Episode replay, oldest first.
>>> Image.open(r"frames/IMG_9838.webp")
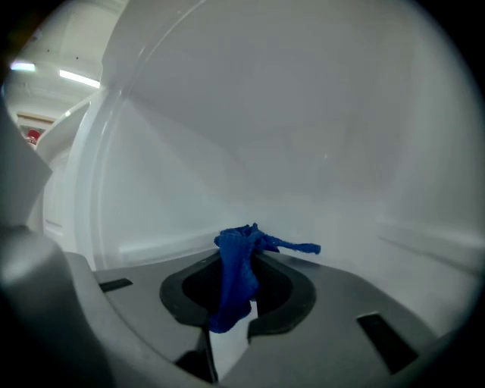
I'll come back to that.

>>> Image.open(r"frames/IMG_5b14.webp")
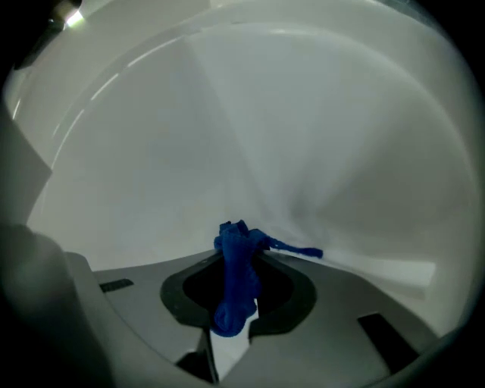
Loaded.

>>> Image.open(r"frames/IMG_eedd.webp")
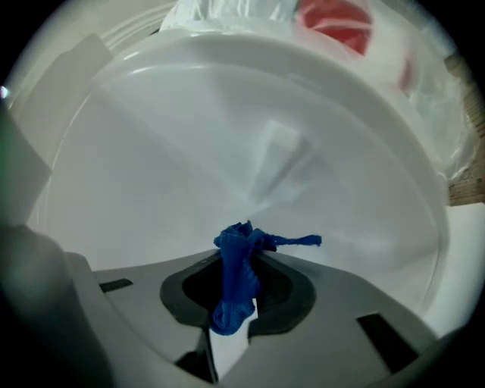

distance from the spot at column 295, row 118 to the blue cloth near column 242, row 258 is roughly 21.3cm
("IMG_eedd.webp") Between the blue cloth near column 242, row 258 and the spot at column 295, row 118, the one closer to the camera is the blue cloth near column 242, row 258.
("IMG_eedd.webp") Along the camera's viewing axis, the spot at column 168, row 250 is 15.7cm out.
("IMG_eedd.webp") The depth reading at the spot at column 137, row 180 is 15.8cm.
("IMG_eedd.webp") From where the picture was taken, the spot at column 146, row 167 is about 16.4cm away.
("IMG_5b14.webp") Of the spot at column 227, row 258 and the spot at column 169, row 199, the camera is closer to the spot at column 227, row 258.
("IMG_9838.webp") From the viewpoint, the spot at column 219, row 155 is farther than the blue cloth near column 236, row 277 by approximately 9.1cm.
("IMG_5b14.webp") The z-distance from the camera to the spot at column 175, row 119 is 18.0cm.
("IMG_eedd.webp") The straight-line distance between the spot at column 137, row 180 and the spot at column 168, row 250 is 13.1cm.
